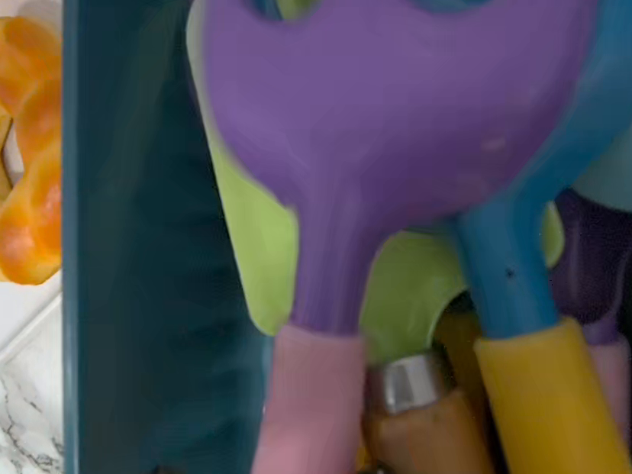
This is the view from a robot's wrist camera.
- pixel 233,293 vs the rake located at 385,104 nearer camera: The rake located at 385,104.
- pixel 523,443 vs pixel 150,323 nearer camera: Pixel 523,443.
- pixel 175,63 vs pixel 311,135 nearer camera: Pixel 311,135.
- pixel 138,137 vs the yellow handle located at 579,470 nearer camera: The yellow handle located at 579,470.
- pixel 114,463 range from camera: 11.7 centimeters.
